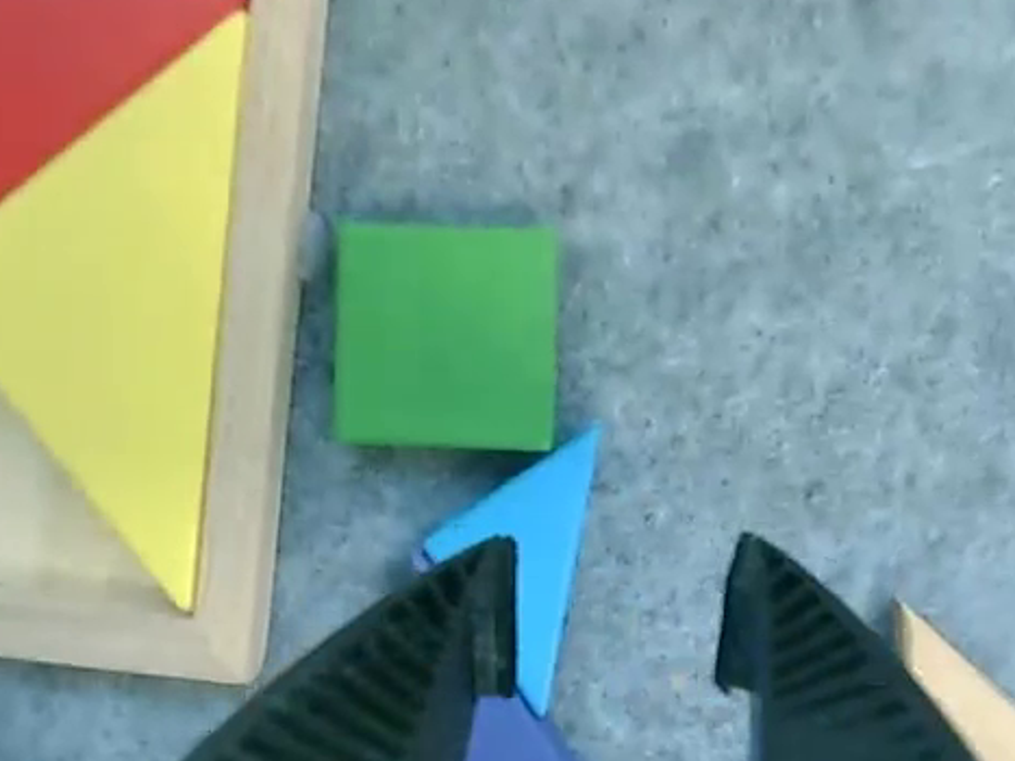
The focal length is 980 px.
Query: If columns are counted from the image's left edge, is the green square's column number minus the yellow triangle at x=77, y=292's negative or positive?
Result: positive
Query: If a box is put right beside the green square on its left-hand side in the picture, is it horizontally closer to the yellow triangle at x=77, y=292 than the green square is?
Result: yes
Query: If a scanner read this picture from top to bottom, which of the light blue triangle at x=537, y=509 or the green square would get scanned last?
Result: the light blue triangle
